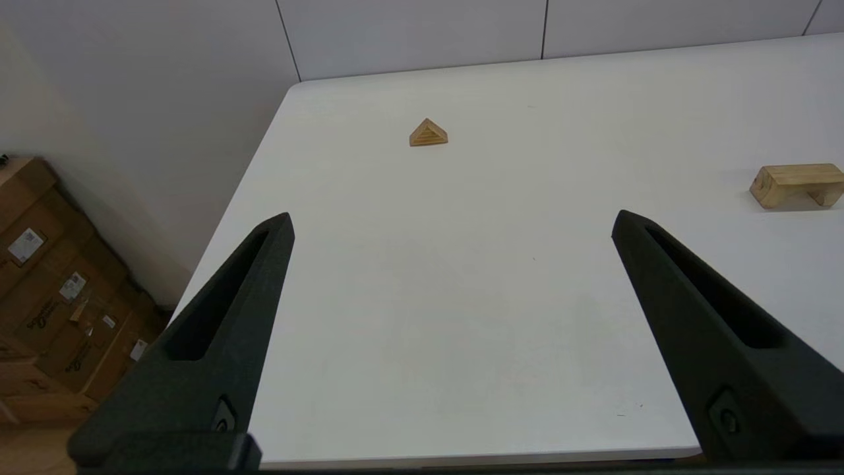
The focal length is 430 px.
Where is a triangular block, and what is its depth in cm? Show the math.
Position in the image: (429, 136)
Opposite edges: (412, 133), (444, 130)
Apparent size = sqrt((444 - 412)**2 + (133 - 130)**2) = 32 px
True size ~ 3.9 cm
Distance from the camera = focal length * true size / apparent size = 430 * 3.9 / 32 = 52.4 cm
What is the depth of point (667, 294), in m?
0.096
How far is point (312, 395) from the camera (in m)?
0.308
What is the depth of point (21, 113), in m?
0.809
